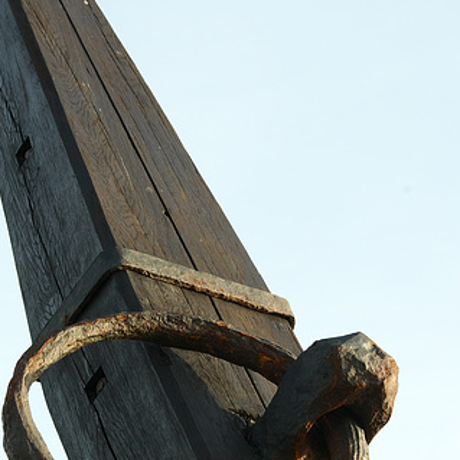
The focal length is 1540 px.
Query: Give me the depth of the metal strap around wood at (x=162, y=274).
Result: 276.8 cm, roughly.
